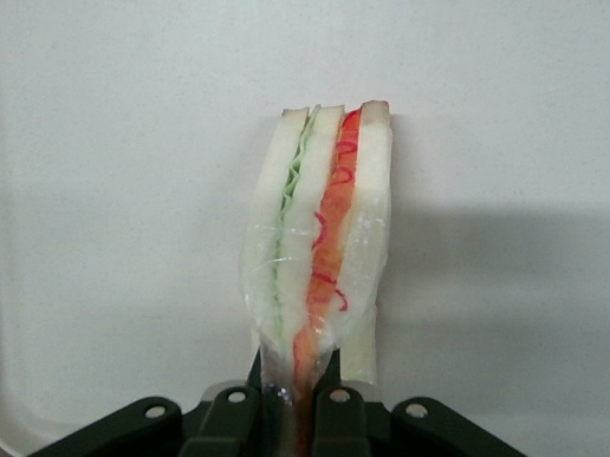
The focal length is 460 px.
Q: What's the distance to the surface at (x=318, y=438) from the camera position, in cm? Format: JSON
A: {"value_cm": 9.6}
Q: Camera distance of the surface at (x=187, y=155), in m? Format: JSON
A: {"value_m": 0.223}
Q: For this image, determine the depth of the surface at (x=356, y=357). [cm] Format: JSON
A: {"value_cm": 15.4}
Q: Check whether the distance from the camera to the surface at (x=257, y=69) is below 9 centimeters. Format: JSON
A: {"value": false}
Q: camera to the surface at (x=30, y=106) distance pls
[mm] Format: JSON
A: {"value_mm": 230}
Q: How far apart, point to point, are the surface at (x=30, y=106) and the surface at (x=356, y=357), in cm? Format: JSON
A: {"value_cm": 19.8}
